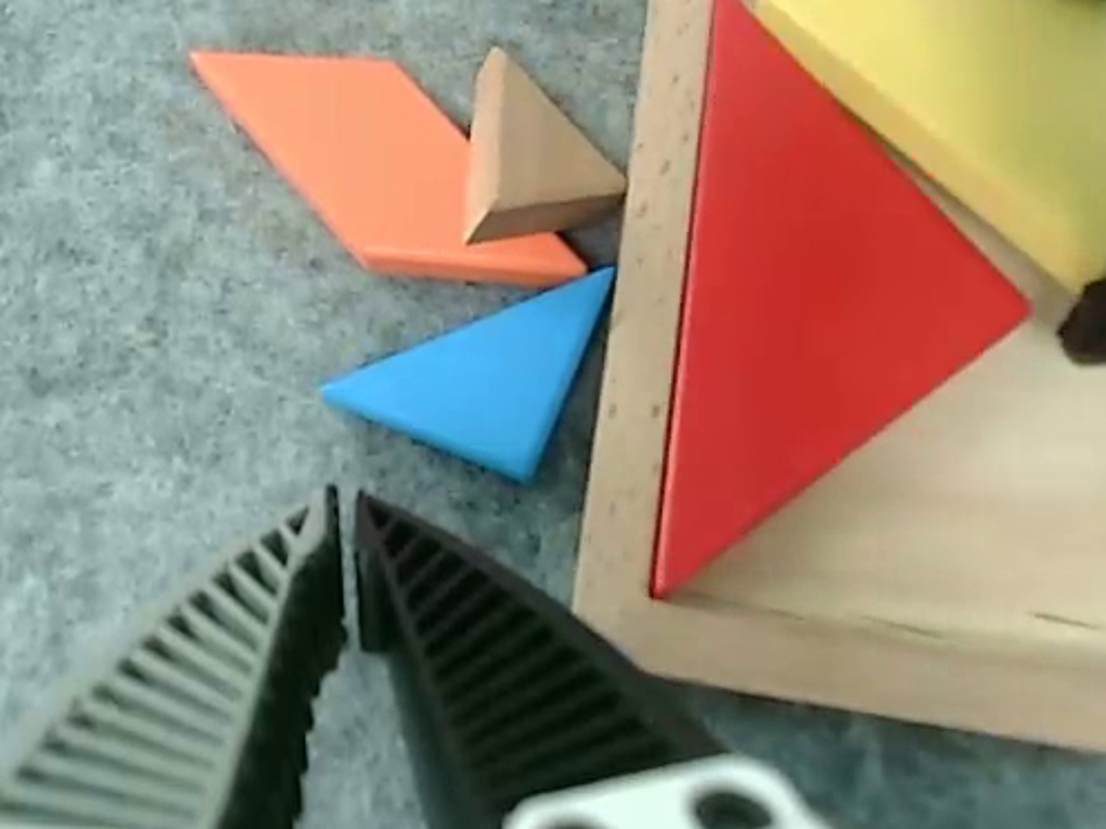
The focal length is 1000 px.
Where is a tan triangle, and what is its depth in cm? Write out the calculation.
Position in the image: (527, 166)
Edge pixels: (468, 145), (601, 153)
Apparent size = √((601 - 468)² + (153 - 145)²) = 133 px
Actual size ≈ 2.1 cm
Distance from the camera = focal length · actual size / apparent size = 1000 · 2.1 / 133 = 15.8 cm
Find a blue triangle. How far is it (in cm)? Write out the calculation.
Position in the image: (482, 379)
Edge pixels: (466, 325), (530, 479)
Apparent size = √((530 - 466)² + (479 - 325)²) = 167 px
Actual size ≈ 2.5 cm
Distance from the camera = focal length · actual size / apparent size = 1000 · 2.5 / 167 = 15.0 cm
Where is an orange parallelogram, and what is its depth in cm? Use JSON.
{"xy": [360, 157], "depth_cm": 15.9}
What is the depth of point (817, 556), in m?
0.14
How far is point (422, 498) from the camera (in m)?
0.15
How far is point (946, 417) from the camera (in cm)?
14.8
